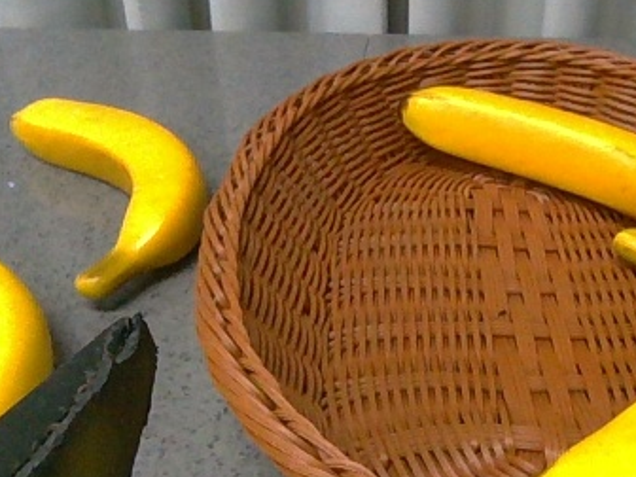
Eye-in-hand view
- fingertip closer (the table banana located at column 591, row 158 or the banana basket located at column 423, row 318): the banana basket
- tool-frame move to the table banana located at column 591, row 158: right 0.099 m, down 0.116 m, forward 0.254 m
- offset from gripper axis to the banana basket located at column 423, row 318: right 0.012 m, down 0.149 m
